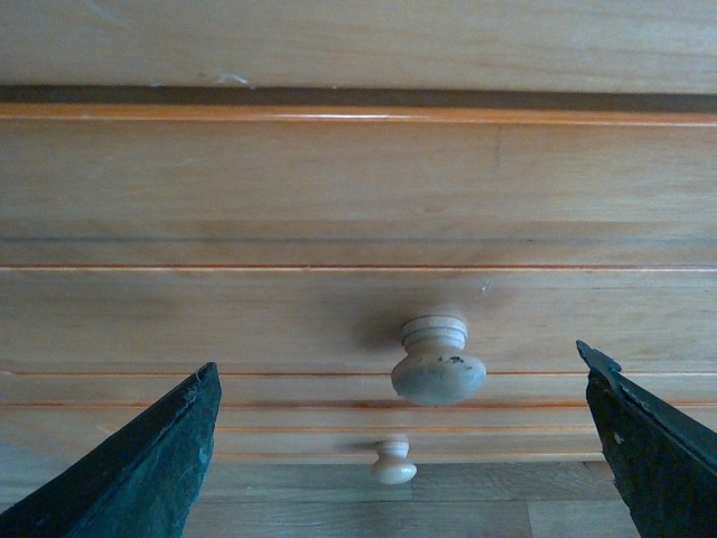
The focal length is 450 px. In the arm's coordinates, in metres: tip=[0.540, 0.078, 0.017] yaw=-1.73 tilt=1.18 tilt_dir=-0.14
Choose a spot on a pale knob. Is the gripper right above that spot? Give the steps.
Pale knob: at (437, 365)
Spot straight below the gripper: (392, 391)
Gap right in the picture: about 0.011 m
Gap up in the picture: about 0.004 m
Picture right, in the arm's axes = (cos(yaw), sin(yaw)) = (cos(-1.73), sin(-1.73)) = (-0.159, -0.987)
Picture up, in the arm's axes = (-sin(yaw), cos(yaw)) = (0.987, -0.159)
Move = gap right * picture right + gap up * picture up = 0.011 * (-0.159, -0.987) + 0.004 * (0.987, -0.159) = (0.002, -0.011) m
New position = tip + move = (0.540, 0.078) + (0.002, -0.011) = (0.542, 0.067) m
Length of the move = sqrt(0.002^2 + (-0.011)^2) = 0.011 m
Lined up (within 0.02 m)? 0.011 < 0.02, so yes
